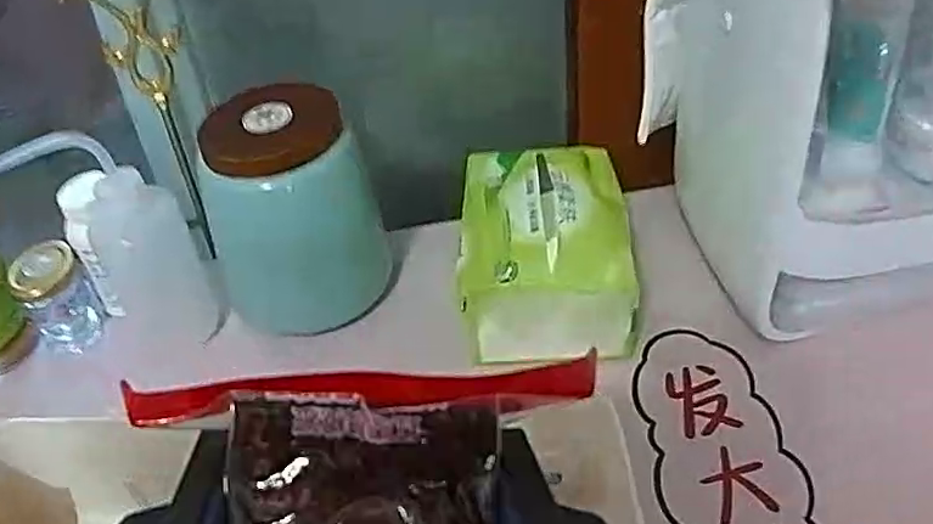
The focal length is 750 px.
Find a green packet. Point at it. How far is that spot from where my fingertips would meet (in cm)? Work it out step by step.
Where the fingertips would meet: at (367, 459), depth ≈ 12.9 cm
Green packet: at (550, 281), depth ≈ 39.9 cm
Ahead = object depth - fingertip depth = 39.9 - 12.9 = 27.0 cm
Right of the fingertips ≈ 10.3 cm
Down from the fingertips ≈ -2.2 cm
Straight-line distance = √(ahead² + right² + down²) = √(27.0² + 10.3² + (-2.2)²) = 29.0 cm
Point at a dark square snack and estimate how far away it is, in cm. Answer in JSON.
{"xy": [360, 518], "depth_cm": 10.0}
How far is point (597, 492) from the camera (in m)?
0.314
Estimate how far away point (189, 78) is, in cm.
49.9
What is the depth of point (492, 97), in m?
0.534
